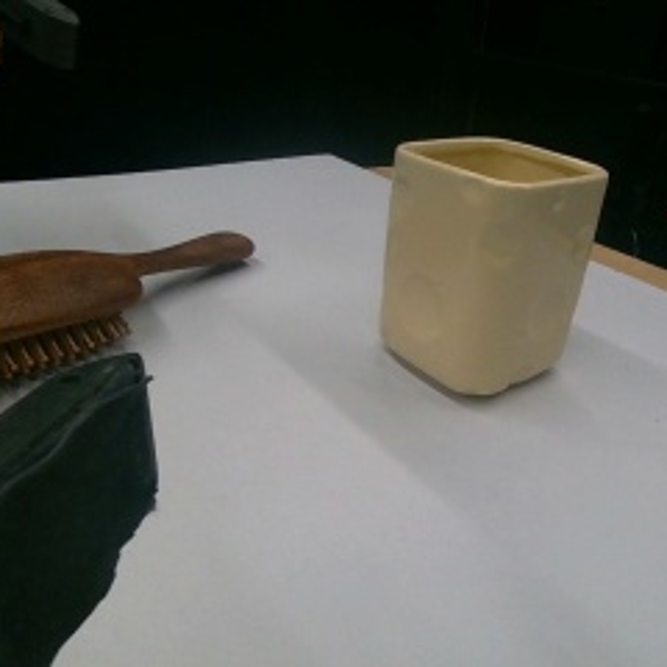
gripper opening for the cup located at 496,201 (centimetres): 10
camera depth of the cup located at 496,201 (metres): 0.25
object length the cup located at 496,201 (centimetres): 14
